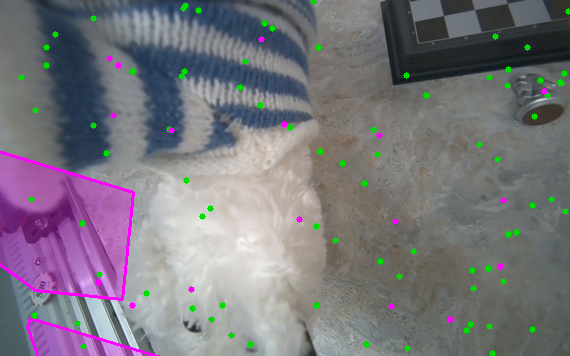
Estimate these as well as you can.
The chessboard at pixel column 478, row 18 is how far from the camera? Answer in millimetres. 201 millimeters.
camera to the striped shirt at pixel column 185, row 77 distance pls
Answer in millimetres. 63 millimeters.
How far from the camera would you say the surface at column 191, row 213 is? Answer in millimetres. 90 millimeters.
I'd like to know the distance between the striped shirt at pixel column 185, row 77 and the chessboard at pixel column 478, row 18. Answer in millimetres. 298 millimeters.
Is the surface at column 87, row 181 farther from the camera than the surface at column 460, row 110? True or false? True.
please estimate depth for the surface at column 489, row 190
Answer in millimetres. 196 millimeters.
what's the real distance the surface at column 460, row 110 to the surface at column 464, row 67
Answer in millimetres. 47 millimeters.
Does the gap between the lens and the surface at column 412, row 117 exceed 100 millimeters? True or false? True.
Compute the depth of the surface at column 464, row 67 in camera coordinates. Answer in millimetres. 223 millimeters.
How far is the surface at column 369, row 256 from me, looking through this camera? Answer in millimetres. 205 millimeters.
